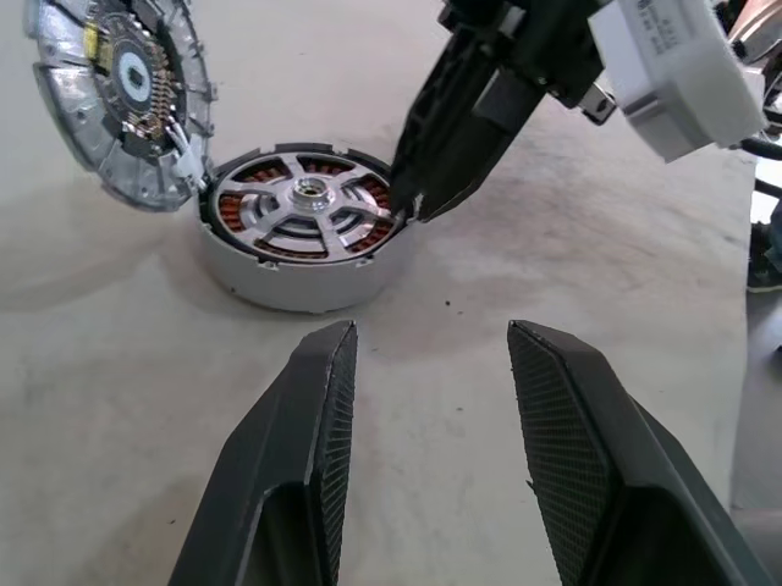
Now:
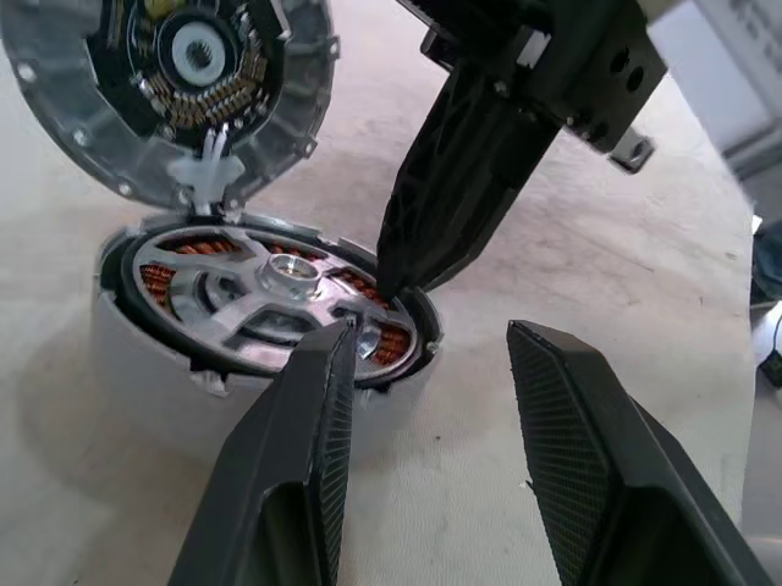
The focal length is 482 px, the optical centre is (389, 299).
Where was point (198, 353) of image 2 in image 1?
moved
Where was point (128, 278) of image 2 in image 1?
moved
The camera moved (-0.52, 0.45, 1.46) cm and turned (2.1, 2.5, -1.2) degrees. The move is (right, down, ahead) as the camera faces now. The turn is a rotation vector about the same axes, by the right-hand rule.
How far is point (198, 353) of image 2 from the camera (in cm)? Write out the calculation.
Match in image 1: it moved, so can't triangulate
Depth by eye: about 9.7 cm
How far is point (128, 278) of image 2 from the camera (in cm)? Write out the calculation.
Match in image 1: it moved, so can't triangulate
Depth by eye: about 10.5 cm
